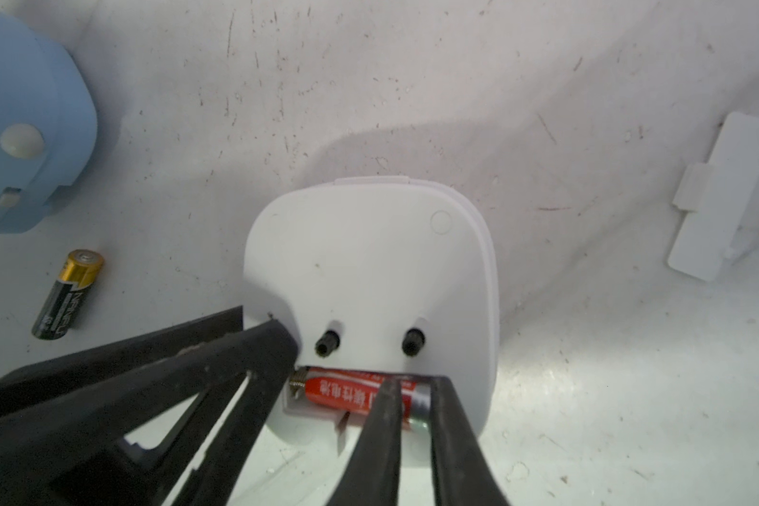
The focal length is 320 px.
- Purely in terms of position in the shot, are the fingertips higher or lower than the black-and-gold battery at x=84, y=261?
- lower
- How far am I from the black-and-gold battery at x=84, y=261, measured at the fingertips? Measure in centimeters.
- ~19.0 cm
